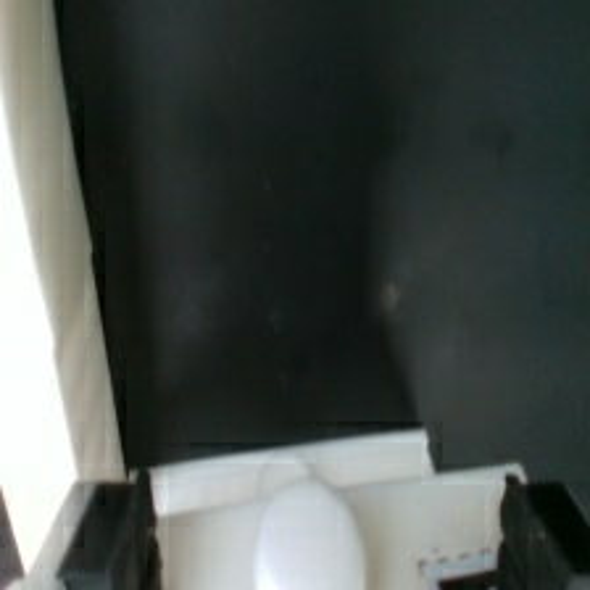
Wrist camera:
Prompt: Which is nearer to us in this shot, pixel (130, 217) or pixel (198, 399)? Answer in a sentence.
Response: Between pixel (130, 217) and pixel (198, 399), the one closer to the camera is pixel (130, 217).

Prompt: Which is nearer to us in this shot, pixel (38, 428) or pixel (248, 201)? Answer in a sentence.
Response: Between pixel (38, 428) and pixel (248, 201), the one closer to the camera is pixel (38, 428).

Prompt: How far is pixel (217, 59) from me, looking through this camera, in millimetres? Tell me briefly.
Response: Judging by eye, pixel (217, 59) is 116 millimetres from the camera.

Prompt: How much distance separates the camera from pixel (127, 117), in millimetres? Tell me briefly.
Response: From the lens, pixel (127, 117) is about 117 millimetres away.

Prompt: distance from pixel (130, 217) to pixel (38, 428), in millimetres? Tell me briefly.
Response: distance from pixel (130, 217) to pixel (38, 428) is roughly 41 millimetres

Prompt: distance pixel (127, 117) and pixel (88, 138)
(Unit: millimetres) Answer in a sentence.
Response: In the real scene, pixel (127, 117) and pixel (88, 138) are separated by 12 millimetres, point to point.

Prompt: Please report the distance between the lens and pixel (88, 138). (Unit: millimetres) Tell me briefly.
Response: Measured from the camera, pixel (88, 138) is 118 millimetres away.

